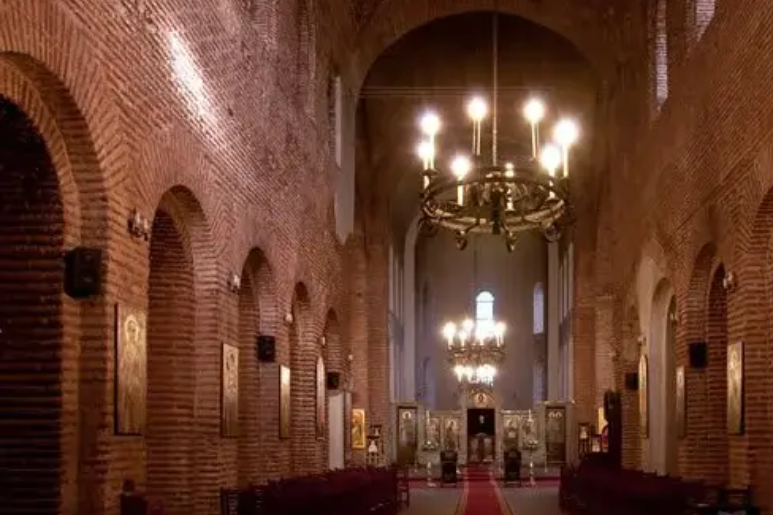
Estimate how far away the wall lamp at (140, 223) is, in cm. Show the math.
Edges: (135, 209), (135, 238)
Actual span ≈ 24.0 cm
Span in pixels = 238 − 209 = 29 px
Focal length ≈ 1340 px
Depth = focal length × actual span ÷ span in pixels = 1340 × 24.0 ÷ 29 = 1109.0 cm
